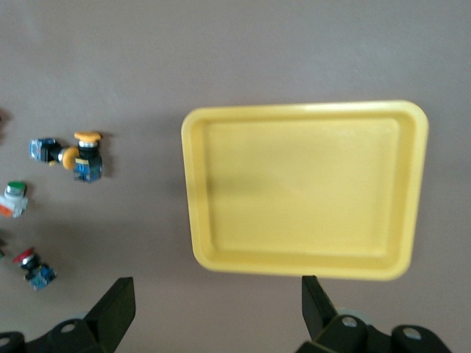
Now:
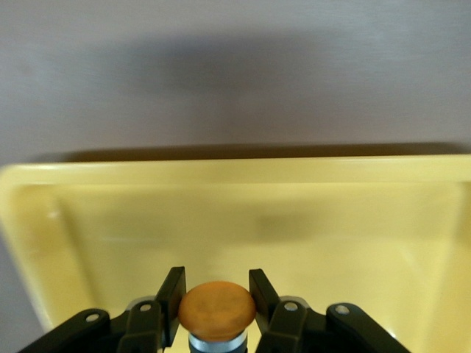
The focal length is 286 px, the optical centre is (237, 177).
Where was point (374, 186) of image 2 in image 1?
[360, 122]
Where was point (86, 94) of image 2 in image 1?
[231, 79]
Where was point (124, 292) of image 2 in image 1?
[227, 189]
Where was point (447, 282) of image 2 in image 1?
[398, 173]
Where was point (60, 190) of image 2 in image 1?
[207, 126]
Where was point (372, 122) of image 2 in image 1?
[358, 92]
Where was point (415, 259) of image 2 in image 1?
[382, 162]
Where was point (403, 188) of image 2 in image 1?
[373, 123]
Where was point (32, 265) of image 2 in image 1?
[189, 164]
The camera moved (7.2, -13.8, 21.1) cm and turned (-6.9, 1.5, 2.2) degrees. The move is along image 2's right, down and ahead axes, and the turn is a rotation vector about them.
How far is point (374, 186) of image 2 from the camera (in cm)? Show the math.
Same point in image 1: (360, 122)
Lens distortion: small
With the camera's turn undone = (360, 122) rotated by (6.9, -1.5, -2.2) degrees = (352, 81)
Shift in y = 81 - 186 = -105 px
Pixels from centre = 81 - 177 = -96 px
Depth = (focal length * move down - pixels from centre * move ahead) / shift = (286 * (-13.8) - (-96) * 21.1) / (-105) = (-3946.8 - (-2025.6)) / (-105) = -1921.2 / (-105) = 18.3 cm
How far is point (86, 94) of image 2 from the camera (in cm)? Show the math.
Same point in image 1: (231, 79)
Lens distortion: small
With the camera's turn undone = (231, 79) rotated by (6.9, -1.5, -2.2) degrees = (218, 39)
Shift in x = 218 - 86 = 132 px
Pixels from centre = 218 - 237 = -19 px
Depth = (focal length * move right - pixels from centre * move ahead) / shift = (286 * 7.2 - (-19) * 21.1) / 132 = (2059.2 - (-400.9)) / 132 = 2460.1 / 132 = 18.6 cm
